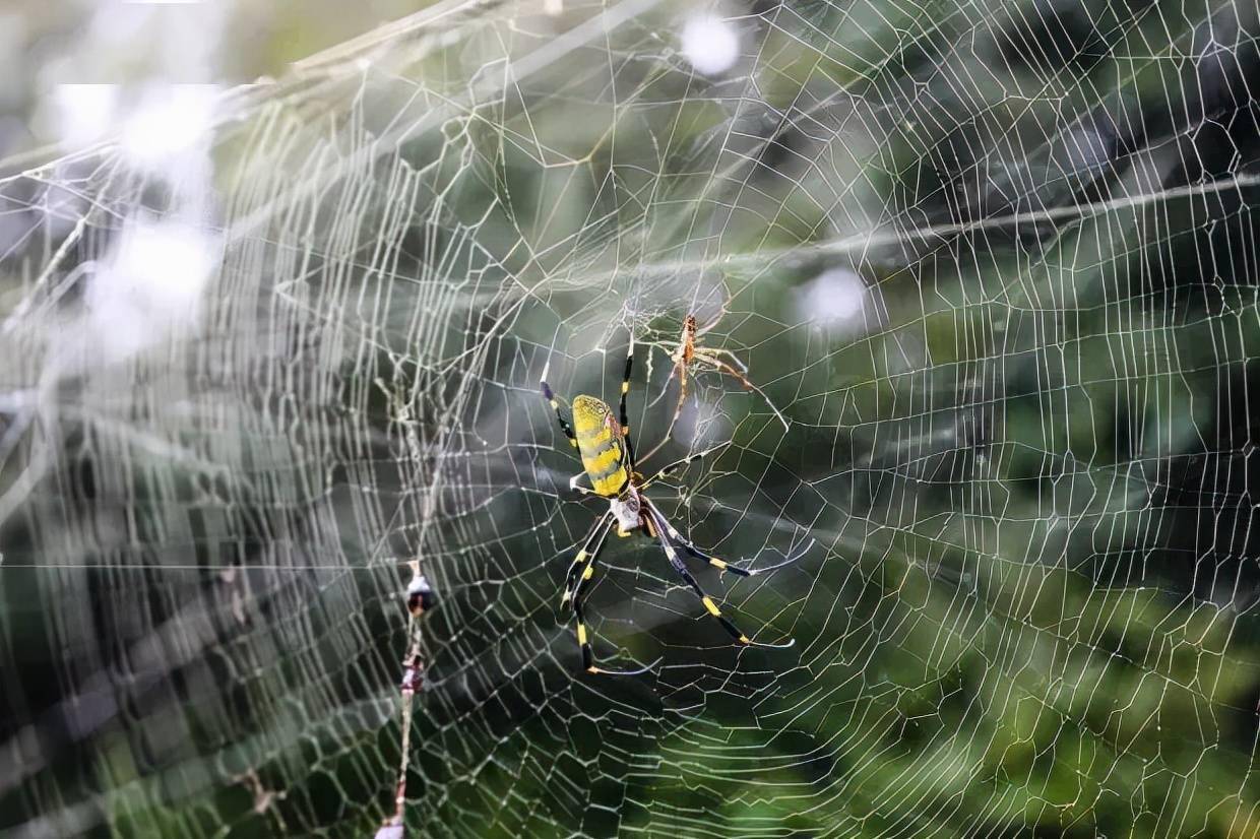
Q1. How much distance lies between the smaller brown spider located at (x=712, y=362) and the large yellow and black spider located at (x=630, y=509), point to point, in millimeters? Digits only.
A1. 27

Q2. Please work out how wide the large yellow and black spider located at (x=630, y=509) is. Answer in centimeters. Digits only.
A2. 3

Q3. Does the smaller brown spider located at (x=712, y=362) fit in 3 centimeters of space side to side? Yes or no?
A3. Yes.

